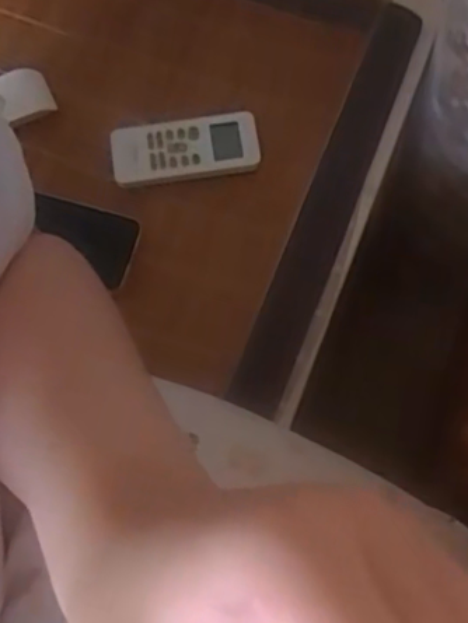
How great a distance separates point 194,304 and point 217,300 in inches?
0.92

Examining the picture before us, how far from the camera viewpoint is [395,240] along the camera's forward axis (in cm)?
104.0

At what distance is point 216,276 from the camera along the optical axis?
2.350 ft

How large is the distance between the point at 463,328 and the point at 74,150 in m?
0.575

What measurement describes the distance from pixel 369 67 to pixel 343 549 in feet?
2.460

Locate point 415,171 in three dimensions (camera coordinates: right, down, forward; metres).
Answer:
(0.207, -0.160, 0.919)

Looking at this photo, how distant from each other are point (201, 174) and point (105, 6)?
0.211 metres

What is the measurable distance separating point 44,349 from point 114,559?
132 mm

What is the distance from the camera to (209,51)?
0.776 metres

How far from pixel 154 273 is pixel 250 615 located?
1.894 feet

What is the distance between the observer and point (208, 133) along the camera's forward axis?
0.725m

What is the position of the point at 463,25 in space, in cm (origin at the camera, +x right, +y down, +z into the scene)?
(19.6, -24.4, 69.1)

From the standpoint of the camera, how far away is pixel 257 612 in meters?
0.156

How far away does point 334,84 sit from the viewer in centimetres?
74.7

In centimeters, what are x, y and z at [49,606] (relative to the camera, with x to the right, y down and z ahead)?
(-10.7, 17.2, 46.4)

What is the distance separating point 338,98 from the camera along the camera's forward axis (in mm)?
744

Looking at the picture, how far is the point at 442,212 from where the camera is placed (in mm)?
975

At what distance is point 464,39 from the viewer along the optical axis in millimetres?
698
